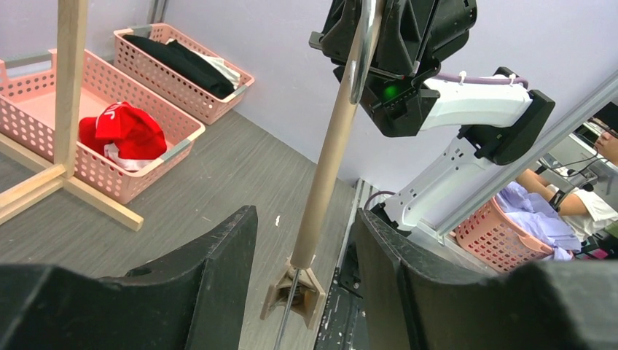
Operator: Tell me how far into the scene the surface at (78,235) sits, measured from the camera.
Robot: From the viewpoint of this photo, the surface at (78,235) is 0.444 m away.
Operator: Camera distance of the pink basket seen at (174,149)?
Robot: Along the camera's viewing axis, the pink basket seen at (174,149) is 0.538 m out.
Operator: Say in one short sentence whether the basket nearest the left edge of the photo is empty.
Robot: No, there is red and white fabric in it.
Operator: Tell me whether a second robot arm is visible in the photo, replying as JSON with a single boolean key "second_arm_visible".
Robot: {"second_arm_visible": true}
Operator: What's the spatial distance between the surface at (130,188) and the surface at (78,235)?
Robot: Between the surface at (130,188) and the surface at (78,235), the distance is 0.094 m.
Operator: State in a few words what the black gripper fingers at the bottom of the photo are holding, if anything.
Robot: Nothing; the fingers are open.
